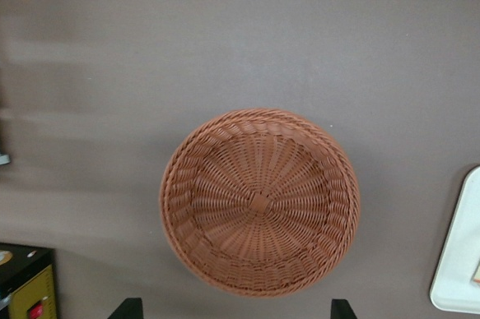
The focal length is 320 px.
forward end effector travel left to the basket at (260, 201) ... 0.347m
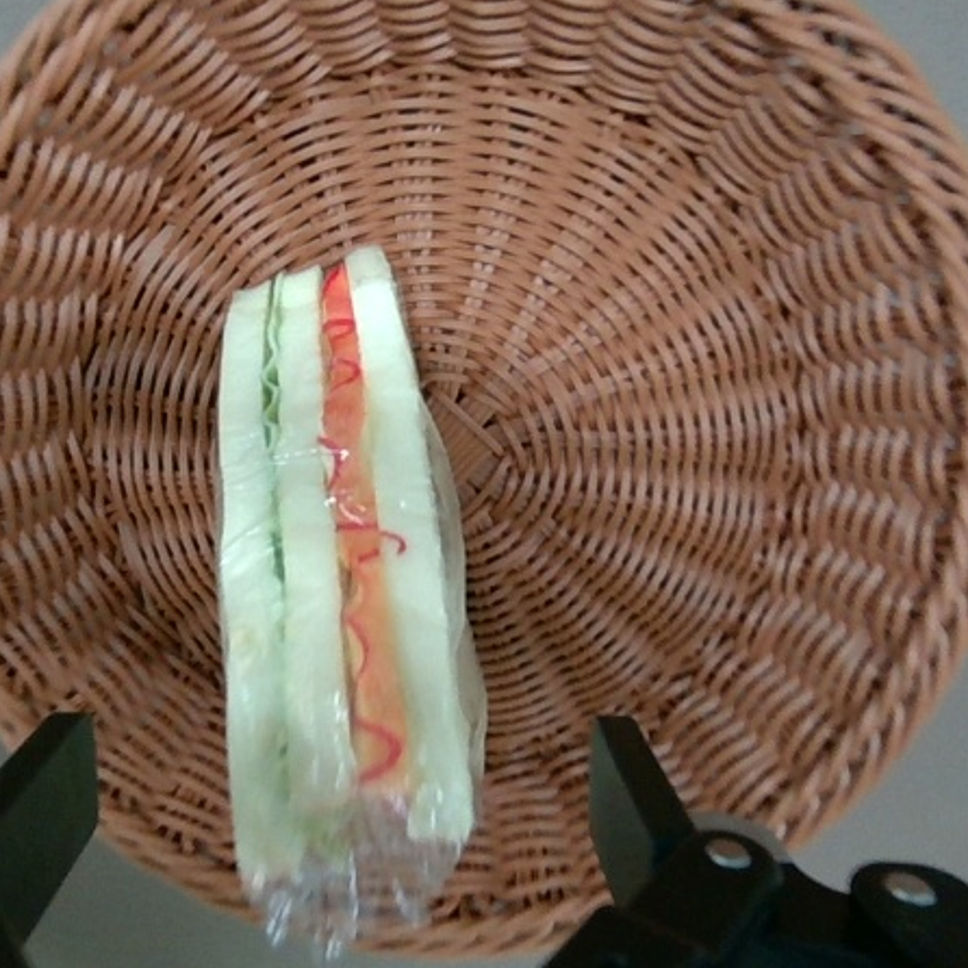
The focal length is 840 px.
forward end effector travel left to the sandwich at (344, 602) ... 0.017m
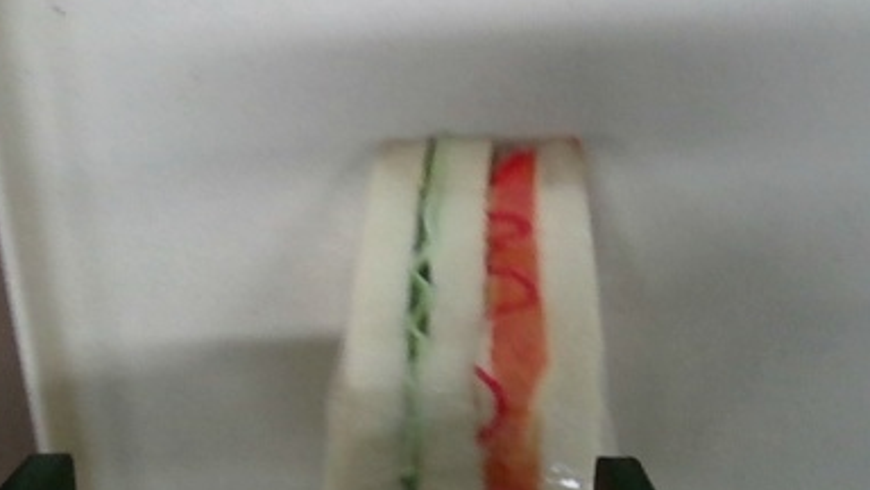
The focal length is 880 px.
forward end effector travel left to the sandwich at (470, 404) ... 0.005m
